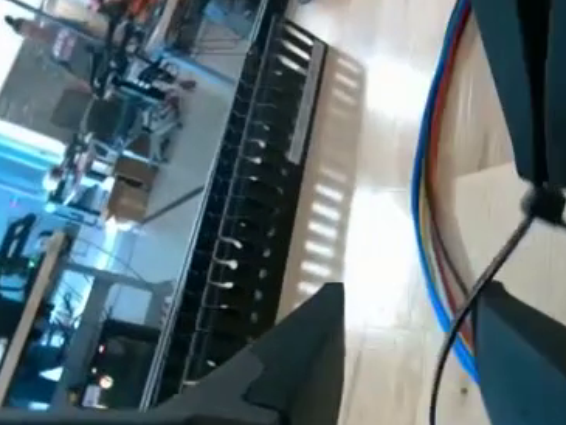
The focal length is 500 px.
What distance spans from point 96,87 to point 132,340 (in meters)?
1.951

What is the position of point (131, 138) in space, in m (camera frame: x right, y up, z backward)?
(-1.037, 0.512, -3.705)

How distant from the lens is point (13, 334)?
216.9 cm

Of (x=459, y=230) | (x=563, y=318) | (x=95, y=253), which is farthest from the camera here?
(x=95, y=253)

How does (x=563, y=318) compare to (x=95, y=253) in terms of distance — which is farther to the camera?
(x=95, y=253)

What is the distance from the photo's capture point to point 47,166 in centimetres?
355.4

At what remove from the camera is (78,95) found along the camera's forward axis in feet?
11.942

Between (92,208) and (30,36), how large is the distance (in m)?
1.199

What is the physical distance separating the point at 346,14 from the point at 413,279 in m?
0.249

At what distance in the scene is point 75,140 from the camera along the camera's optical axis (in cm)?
361.0

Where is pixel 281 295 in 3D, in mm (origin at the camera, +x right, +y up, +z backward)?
(0, -52, -320)

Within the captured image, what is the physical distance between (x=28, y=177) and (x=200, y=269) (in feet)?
11.301

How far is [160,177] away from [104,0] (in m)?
1.292

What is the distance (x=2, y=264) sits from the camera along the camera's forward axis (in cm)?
246.2

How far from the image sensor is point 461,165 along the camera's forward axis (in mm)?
214

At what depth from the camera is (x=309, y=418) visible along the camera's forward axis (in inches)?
2.70

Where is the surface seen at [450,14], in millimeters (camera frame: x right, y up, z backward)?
(90, 107, -260)

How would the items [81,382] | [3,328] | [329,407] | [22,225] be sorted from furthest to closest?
[22,225] → [81,382] → [3,328] → [329,407]

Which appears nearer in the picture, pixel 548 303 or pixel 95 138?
pixel 548 303

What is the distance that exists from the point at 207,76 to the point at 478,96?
381.4 centimetres

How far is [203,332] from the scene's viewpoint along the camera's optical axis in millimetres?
296

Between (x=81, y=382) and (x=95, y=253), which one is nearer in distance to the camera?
(x=81, y=382)

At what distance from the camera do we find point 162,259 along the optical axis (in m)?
3.563
